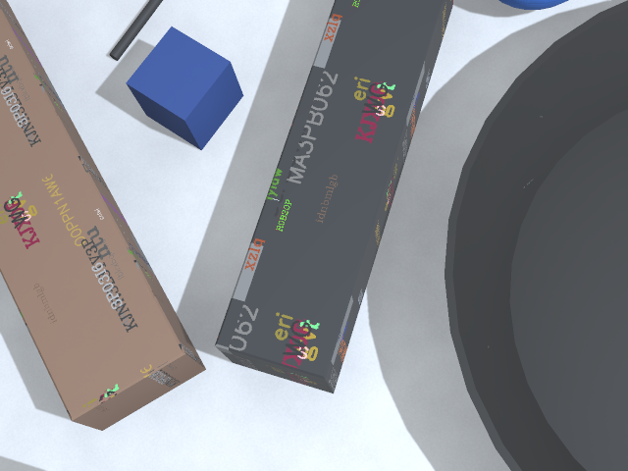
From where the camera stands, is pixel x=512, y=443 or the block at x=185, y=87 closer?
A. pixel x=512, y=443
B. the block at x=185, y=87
A
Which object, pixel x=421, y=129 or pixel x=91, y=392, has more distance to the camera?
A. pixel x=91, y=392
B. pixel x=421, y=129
B
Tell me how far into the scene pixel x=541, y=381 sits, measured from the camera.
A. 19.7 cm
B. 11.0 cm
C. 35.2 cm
C
